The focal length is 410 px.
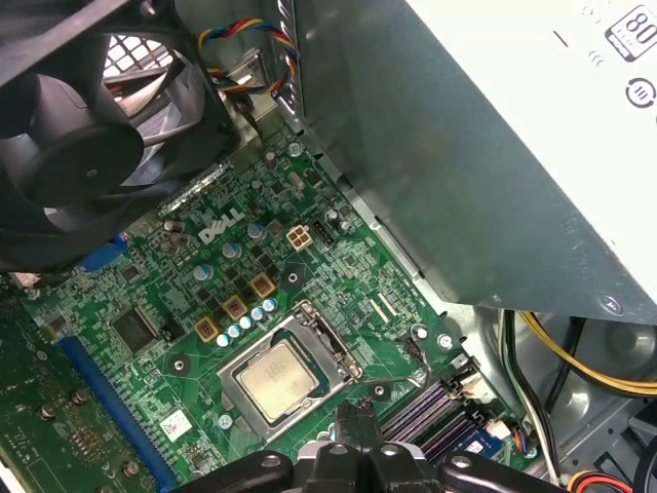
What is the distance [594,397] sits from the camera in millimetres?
227

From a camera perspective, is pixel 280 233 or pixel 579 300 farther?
pixel 280 233

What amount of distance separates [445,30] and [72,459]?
0.643 feet

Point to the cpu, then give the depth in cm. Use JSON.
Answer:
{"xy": [279, 379], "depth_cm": 20.8}

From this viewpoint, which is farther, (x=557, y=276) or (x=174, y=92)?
(x=174, y=92)

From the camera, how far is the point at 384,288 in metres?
0.220

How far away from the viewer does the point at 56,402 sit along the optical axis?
173mm

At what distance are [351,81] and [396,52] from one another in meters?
0.038

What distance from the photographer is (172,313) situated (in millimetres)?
216

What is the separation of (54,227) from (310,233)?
11.7 cm

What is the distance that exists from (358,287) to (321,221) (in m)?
0.041

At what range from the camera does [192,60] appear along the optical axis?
4.52 inches

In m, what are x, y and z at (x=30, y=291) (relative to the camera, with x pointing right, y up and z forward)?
(-0.157, -0.021, 0.211)

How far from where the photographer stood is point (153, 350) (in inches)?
8.40

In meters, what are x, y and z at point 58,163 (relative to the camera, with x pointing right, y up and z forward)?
(-0.075, 0.024, 0.112)

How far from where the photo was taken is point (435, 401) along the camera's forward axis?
0.692 feet

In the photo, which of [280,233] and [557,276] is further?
[280,233]

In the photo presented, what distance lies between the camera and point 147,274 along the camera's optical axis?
21.7cm
